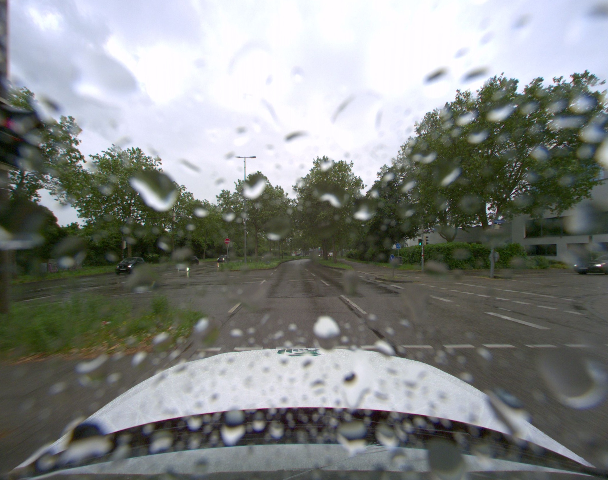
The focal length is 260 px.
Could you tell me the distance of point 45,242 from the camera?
22622 millimetres

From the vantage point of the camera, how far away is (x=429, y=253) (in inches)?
1047

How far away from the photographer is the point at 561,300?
27.9 feet

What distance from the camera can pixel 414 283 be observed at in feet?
43.5

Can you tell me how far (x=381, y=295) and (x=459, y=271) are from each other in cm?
1677

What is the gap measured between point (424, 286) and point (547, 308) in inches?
192

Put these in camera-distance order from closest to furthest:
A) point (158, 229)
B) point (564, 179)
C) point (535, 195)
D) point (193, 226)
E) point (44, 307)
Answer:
point (44, 307)
point (564, 179)
point (535, 195)
point (158, 229)
point (193, 226)

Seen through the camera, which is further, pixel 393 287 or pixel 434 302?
pixel 393 287

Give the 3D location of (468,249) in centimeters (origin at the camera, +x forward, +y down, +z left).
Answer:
(2413, 92, -1505)

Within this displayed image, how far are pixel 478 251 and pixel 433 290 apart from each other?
17457mm

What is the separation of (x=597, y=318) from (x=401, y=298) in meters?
4.42

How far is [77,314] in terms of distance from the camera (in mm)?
4863

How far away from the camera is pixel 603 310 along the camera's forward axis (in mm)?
7239

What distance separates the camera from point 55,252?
93.2ft

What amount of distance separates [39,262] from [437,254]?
133 feet

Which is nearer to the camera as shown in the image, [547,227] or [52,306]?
[52,306]

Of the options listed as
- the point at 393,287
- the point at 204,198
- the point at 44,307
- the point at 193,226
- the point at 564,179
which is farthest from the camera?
the point at 204,198

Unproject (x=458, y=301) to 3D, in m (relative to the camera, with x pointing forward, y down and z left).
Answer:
(8.40, 1.95, -4.94)

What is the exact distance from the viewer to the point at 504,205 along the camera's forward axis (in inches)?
961

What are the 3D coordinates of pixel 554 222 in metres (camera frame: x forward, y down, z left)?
(50.27, -3.16, -46.87)

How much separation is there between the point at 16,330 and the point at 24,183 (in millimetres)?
20247

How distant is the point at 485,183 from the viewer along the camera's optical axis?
27160 millimetres

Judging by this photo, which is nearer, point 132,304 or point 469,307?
point 132,304
